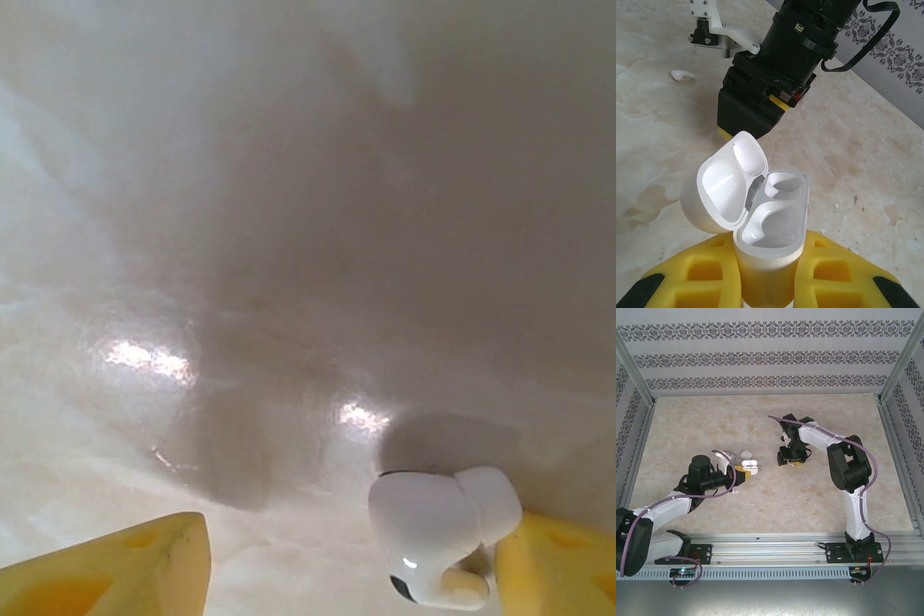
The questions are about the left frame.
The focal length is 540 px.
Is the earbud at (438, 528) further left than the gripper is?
nope

